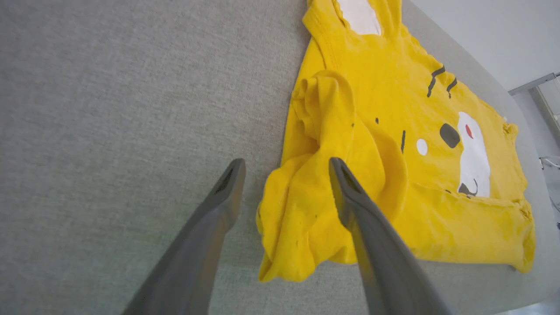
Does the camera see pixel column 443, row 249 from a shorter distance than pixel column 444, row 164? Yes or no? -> yes
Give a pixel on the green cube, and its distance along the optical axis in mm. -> I can't find the green cube in this picture.
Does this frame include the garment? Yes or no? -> yes
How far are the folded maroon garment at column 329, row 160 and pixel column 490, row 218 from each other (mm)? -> I can't see the folded maroon garment here.
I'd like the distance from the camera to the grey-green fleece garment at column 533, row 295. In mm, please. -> I can't tell, because I don't see any grey-green fleece garment.
